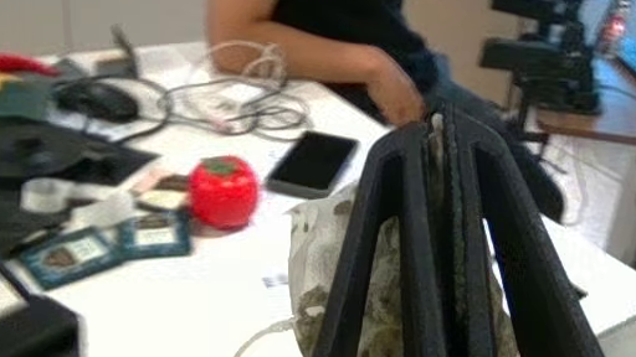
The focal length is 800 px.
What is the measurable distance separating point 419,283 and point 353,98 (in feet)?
4.06

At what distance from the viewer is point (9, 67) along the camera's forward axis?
3.885ft

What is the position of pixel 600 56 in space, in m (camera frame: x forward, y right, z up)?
(1.315, 0.477, 0.207)

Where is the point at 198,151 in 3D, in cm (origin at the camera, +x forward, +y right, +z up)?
(104.2, -15.4, 3.4)

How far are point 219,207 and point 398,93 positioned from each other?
0.55 m

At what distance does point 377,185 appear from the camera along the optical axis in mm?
113

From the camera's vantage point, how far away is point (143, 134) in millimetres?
1061

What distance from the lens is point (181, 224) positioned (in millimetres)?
855

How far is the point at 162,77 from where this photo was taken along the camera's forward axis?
1.24 m

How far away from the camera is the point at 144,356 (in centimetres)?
67.9

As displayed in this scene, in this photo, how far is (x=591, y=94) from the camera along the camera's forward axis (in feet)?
4.37

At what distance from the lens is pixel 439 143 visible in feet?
0.39

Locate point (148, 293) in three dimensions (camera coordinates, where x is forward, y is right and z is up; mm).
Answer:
(759, -158, -108)

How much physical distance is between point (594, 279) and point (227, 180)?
0.43 metres

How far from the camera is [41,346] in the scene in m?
0.22
